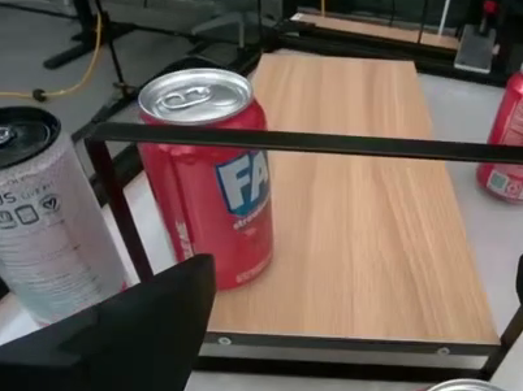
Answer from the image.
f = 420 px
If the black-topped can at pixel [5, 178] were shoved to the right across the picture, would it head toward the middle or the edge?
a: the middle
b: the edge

a

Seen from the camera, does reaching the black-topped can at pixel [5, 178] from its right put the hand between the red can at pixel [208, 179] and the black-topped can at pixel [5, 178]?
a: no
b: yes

b

